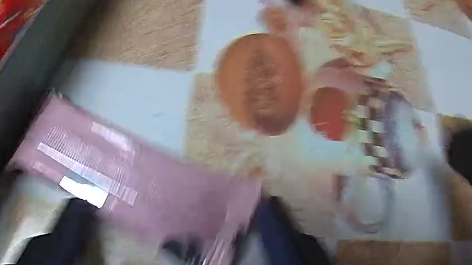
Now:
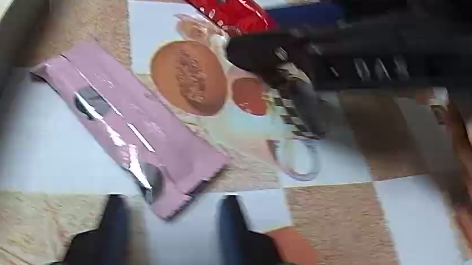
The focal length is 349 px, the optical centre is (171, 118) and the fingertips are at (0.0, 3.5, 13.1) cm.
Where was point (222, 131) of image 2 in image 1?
[284, 156]
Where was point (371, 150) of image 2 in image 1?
[460, 199]
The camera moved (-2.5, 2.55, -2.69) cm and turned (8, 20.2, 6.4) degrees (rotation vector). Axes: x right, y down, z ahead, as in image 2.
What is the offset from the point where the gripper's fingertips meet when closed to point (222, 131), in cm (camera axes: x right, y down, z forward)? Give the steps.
Match in image 1: (284, 156)
Lens distortion: small
With the camera's turn undone = (284, 156) rotated by (-8, -20.2, -6.4) degrees = (164, 198)
Disparity in y = 198 − 131 = 67 px
Pixels from centre = 198 − 118 = 80 px
Depth = (focal length × move down − pixels from centre × move ahead) / disparity = (349 × 2.55 − 80 × (-2.69)) / 67 = (889.95 − (-215.2)) / 67 = 1105.15 / 67 = 16.5 cm
Right of the camera = (x − centre x) × depth / focal length = (222 − 171) × 16.5 / 349 = 2.4 cm
Down from the camera = (y − centre y) × depth / focal length = (131 − 118) × 16.5 / 349 = 0.6 cm
Offset = (right, down, depth) − fingertips = (2.4, 0.6, 16.5) − (0.0, 3.5, 13.1) = (2.4, -2.9, 3.4) cm
Is that point where the fingertips would close? no
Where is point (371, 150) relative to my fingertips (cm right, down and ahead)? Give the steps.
Match in image 1: (460, 199)
Lens distortion: too large to triangulate
Depth ≈ 18.0 cm
Right of the camera ≈ 11.7 cm
Down from the camera ≈ 1.8 cm
Offset = (right, down, depth) − fingertips = (11.7, 1.8, 18.0) − (0.0, 3.5, 13.1) = (11.7, -1.7, 4.9) cm
Is that point where the fingertips would close? no
